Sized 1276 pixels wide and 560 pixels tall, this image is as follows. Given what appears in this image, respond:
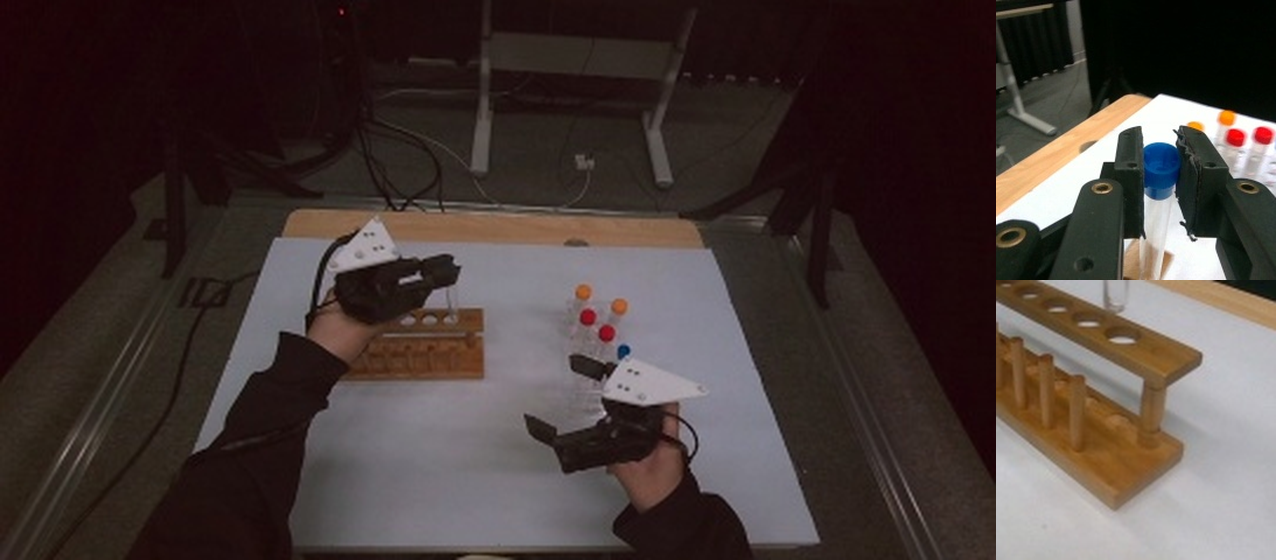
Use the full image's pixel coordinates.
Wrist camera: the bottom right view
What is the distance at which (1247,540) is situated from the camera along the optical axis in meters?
0.287

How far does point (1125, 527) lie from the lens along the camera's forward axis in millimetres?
282

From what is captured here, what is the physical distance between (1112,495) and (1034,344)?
0.676 ft

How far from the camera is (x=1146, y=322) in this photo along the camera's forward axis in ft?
1.578

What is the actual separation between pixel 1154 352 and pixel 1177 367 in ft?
0.059

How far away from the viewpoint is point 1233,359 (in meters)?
0.437

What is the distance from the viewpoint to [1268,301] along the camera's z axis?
1.897 ft

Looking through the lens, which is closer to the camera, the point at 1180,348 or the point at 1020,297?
the point at 1180,348

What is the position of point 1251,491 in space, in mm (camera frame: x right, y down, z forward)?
(69, 44, 316)

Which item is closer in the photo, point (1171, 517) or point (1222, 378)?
point (1171, 517)

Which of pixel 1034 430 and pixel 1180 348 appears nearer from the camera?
pixel 1180 348

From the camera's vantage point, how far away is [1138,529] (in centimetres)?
28.2

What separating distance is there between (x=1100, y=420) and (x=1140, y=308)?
0.213 meters

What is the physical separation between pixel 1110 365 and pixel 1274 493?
0.172 metres

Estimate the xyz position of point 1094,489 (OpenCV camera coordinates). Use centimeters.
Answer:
(-2.7, 4.4, 29.3)

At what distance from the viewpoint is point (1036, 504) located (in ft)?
0.940

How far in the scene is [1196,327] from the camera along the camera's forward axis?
0.479 meters

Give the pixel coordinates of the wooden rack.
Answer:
(1068, 371)
